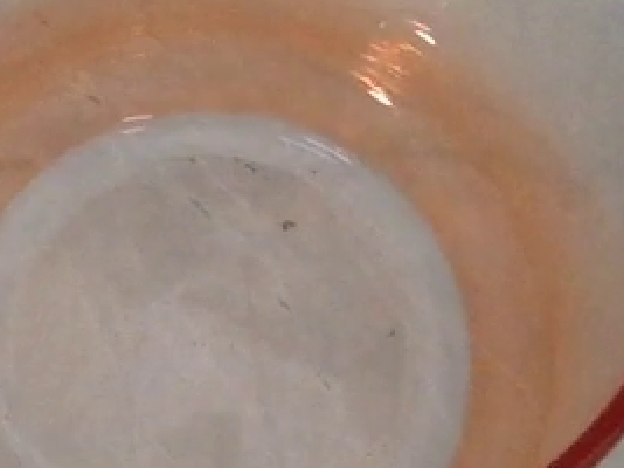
From the camera, how far is pixel (377, 270)? Answer in a sentence.
=> The camera depth at pixel (377, 270) is 17.7cm.
Compute the depth of pixel (57, 246) in camera coordinates. Answer in a sentence.
=> The estimated depth of pixel (57, 246) from the camera is 16.6cm.
How far from pixel (192, 340) is pixel (10, 464)? Answer in a sentence.
=> The Euclidean distance from pixel (10, 464) to pixel (192, 340) measures 4.1cm.
What's the depth of pixel (192, 340) in this frame? Answer in a sentence.
=> The distance between the lens and pixel (192, 340) is 17.4cm.
How far away from the viewer does pixel (258, 457) sit? Answer in a sentence.
=> The distance between the lens and pixel (258, 457) is 17.0cm.
Pixel (412, 413) is how far from the camera? Answer in a sentence.
=> From where the picture was taken, pixel (412, 413) is about 17.5cm away.
